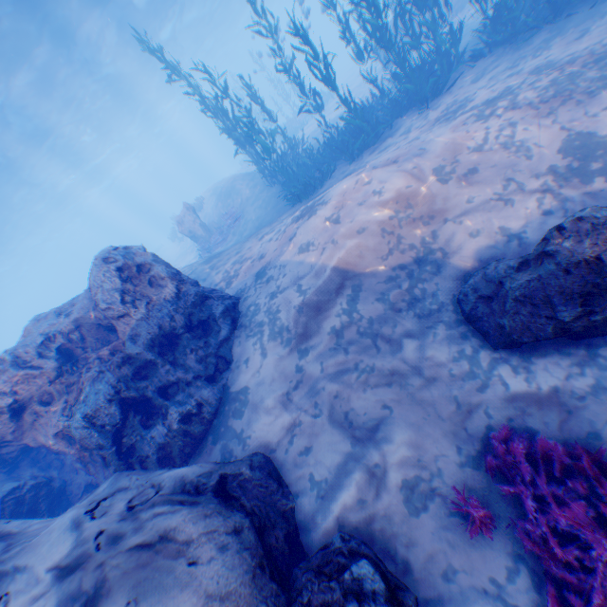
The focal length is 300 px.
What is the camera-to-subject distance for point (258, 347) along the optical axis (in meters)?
5.74

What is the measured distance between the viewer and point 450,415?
4066 mm

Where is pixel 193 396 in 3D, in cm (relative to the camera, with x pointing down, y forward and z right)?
(169, 550, -199)

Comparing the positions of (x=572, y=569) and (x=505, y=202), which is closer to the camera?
(x=572, y=569)

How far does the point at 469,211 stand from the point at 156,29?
31.3 m

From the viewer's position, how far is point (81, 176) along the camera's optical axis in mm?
37688

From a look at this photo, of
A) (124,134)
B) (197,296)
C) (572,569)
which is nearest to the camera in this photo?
(572,569)

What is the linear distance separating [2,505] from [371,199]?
9.28 m

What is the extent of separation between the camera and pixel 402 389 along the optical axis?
14.5 feet

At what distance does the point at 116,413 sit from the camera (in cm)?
507

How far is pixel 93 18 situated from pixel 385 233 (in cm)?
2321

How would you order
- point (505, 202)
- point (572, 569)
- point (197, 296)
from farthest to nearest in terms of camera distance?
point (197, 296) → point (505, 202) → point (572, 569)

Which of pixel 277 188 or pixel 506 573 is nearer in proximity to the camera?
pixel 506 573

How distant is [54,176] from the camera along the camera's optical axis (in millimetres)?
30859

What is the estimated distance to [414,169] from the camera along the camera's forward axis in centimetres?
612

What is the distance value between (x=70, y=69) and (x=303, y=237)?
925 inches

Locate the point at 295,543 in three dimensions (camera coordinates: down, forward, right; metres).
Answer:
(3.04, 3.84, -0.10)

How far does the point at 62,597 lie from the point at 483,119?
9.48 m

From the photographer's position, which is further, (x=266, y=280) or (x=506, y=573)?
(x=266, y=280)

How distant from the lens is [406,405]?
4297 mm

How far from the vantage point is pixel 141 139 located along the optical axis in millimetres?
47531

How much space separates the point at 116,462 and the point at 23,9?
1982 centimetres

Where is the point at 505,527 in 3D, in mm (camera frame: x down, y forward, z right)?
(2424, 3279, 2178)
